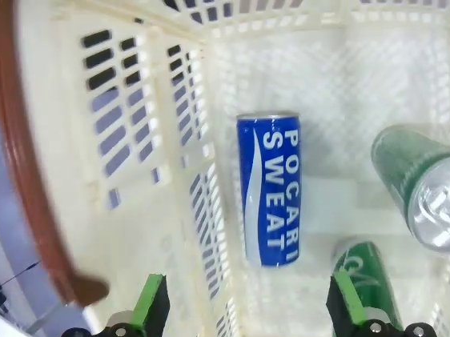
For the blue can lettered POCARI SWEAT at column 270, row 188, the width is 4.5 centimetres.
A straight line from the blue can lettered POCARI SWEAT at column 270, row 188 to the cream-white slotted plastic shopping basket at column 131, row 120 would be 10.6 centimetres long.
